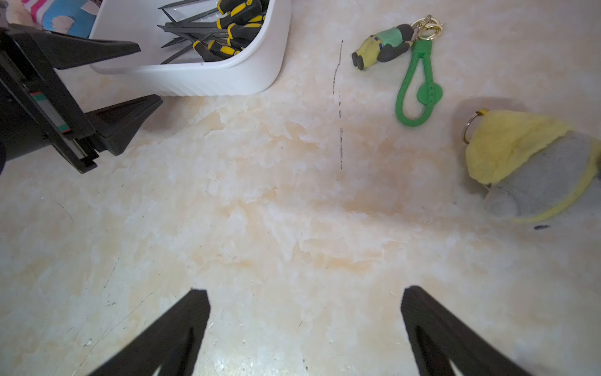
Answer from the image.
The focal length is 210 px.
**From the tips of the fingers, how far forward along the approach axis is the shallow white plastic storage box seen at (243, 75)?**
about 18.0 centimetres

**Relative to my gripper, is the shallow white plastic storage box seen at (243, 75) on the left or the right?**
left

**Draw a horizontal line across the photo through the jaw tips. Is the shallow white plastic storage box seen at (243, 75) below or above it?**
above

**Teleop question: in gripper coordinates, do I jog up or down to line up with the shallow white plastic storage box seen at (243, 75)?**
up

